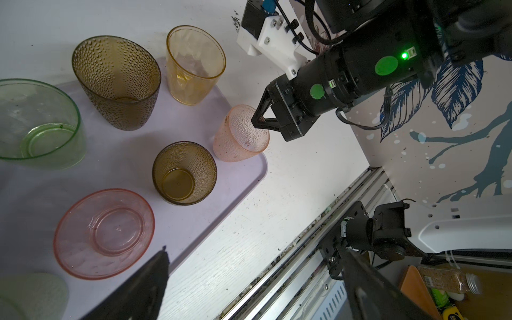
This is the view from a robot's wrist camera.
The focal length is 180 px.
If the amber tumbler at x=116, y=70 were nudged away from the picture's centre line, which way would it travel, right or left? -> left
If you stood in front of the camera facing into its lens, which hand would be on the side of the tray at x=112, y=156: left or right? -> right
